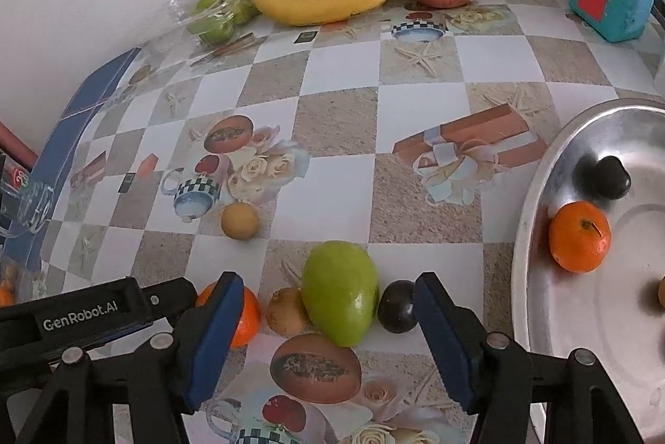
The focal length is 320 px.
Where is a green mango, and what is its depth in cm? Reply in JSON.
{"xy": [340, 293], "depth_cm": 14.6}
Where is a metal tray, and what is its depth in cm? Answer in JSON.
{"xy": [537, 201], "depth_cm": 13.2}
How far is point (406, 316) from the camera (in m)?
0.142
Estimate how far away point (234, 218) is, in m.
0.202
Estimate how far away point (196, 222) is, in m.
0.239
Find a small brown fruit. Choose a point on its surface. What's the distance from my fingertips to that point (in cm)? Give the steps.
Where the fingertips would meet: at (328, 283), depth ≈ 12.9 cm
Small brown fruit: at (286, 311), depth ≈ 15.9 cm
Forward = object depth − fingertip depth = 15.9 − 12.9 = 3.0 cm
Right of the fingertips ≈ -2.1 cm
Down from the fingertips ≈ 2.4 cm
Total distance = √(forward² + right² + down²) = √(3.0² + (-2.1)² + 2.4²) = 4.4 cm
